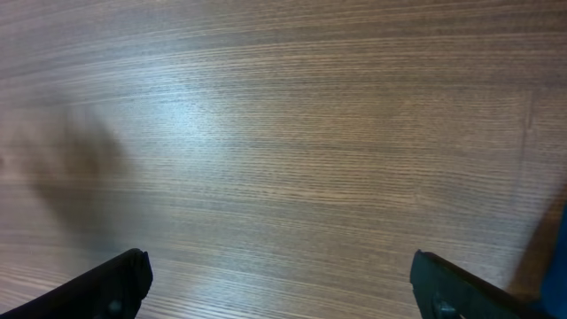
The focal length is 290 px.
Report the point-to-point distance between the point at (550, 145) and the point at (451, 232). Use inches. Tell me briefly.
I'd say 4.0 inches.

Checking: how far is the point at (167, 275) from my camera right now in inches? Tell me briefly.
13.0 inches, roughly.

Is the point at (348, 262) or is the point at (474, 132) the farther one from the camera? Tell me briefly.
It would be the point at (348, 262).

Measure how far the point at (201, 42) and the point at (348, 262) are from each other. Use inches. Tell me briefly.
About 10.4 inches apart.

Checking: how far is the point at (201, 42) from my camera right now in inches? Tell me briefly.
Close to 11.6 inches.

